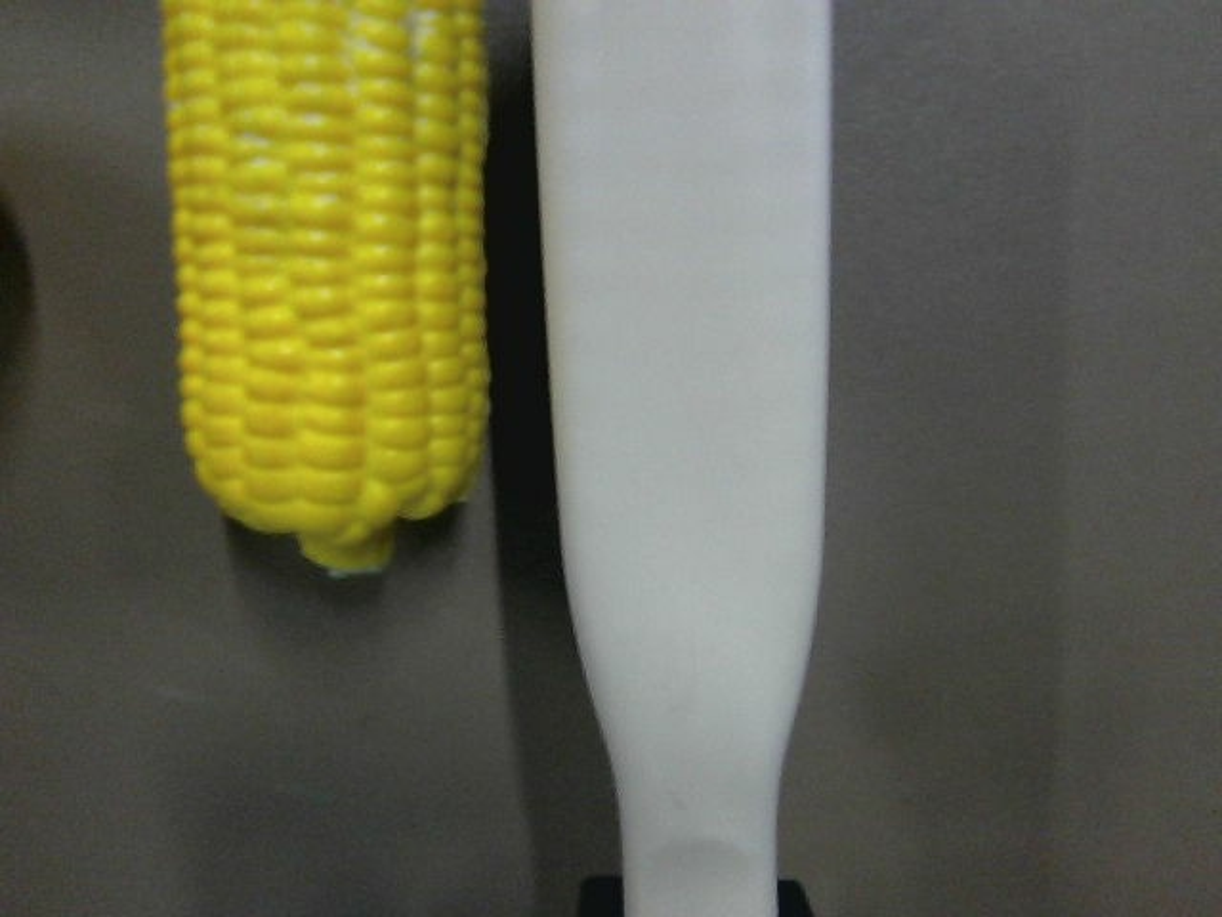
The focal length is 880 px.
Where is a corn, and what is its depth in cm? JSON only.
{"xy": [325, 119], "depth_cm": 12.4}
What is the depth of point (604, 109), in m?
0.10
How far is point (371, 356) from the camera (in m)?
0.13
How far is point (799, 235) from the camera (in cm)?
10.6
